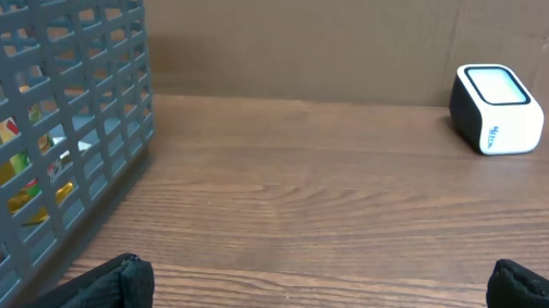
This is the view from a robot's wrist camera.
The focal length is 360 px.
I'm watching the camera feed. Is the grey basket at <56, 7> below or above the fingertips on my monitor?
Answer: above
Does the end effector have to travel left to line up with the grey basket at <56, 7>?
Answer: yes
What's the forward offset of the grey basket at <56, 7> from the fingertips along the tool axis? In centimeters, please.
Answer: 18 cm
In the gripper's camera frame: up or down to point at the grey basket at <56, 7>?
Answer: up
